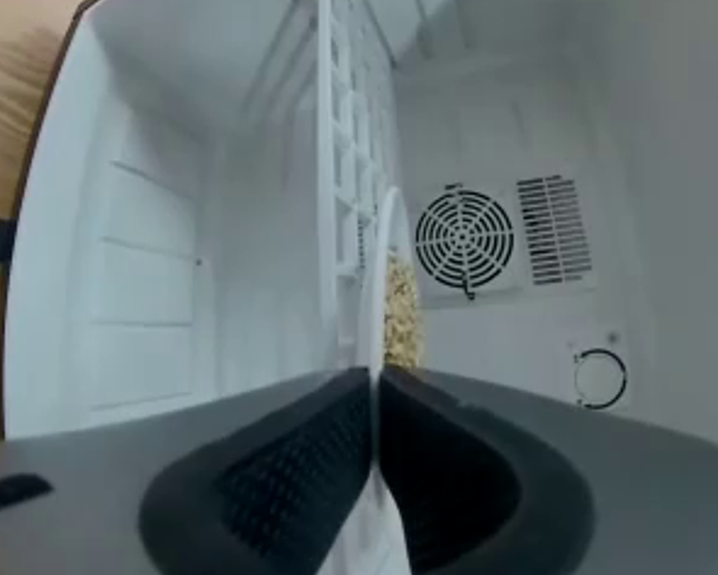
If you stretched a string from the spot at <183, 59> straight to the spot at <587, 108>, how long would it be?
Options: 21.3 cm | 12.8 cm | 35.4 cm
35.4 cm
Range to the spot at <183, 59>?
Options: 25.5 cm | 41.4 cm
25.5 cm
Hey, which is nearer the camera, the spot at <621, 118> or the spot at <427, 157>?
Options: the spot at <621, 118> | the spot at <427, 157>
the spot at <621, 118>
